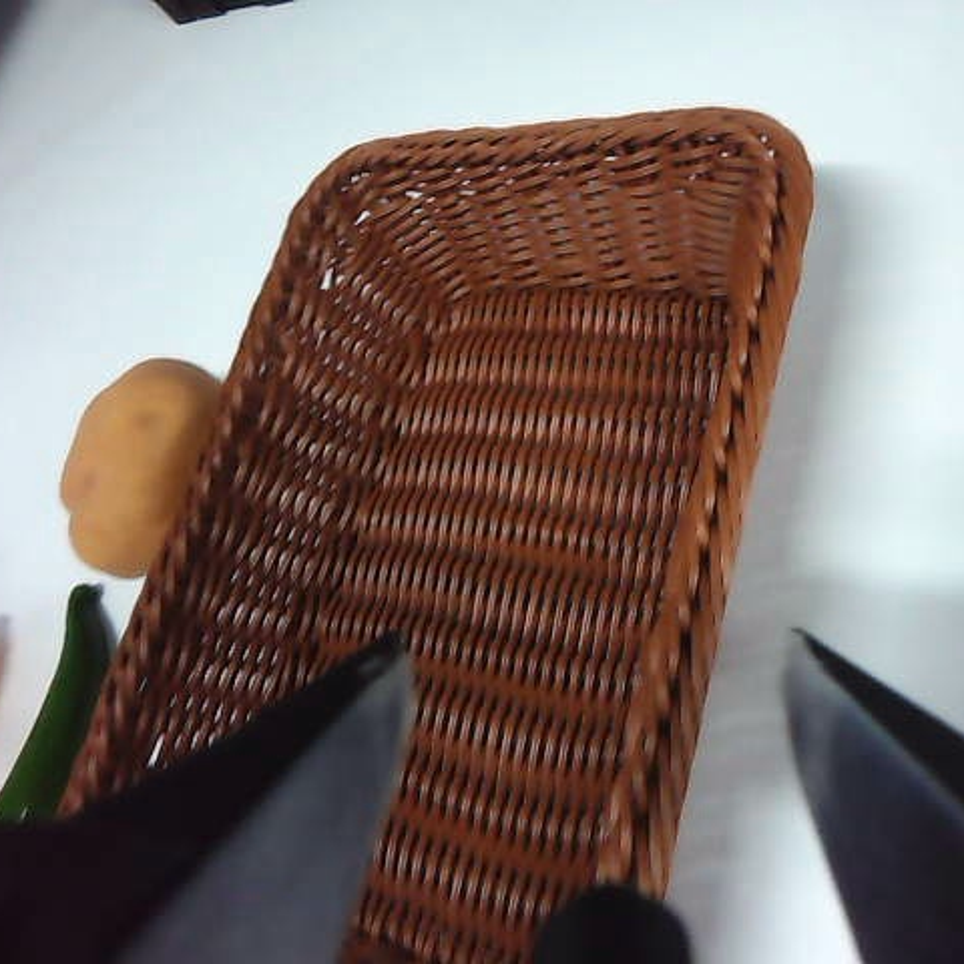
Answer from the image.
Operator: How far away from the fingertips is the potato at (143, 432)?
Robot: 28.9 cm
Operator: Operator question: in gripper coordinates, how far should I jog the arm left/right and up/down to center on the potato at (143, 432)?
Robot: left by 17.4 cm, down by 3.7 cm
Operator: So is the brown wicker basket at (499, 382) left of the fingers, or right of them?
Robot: left
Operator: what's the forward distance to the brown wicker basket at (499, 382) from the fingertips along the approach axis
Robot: 22.8 cm
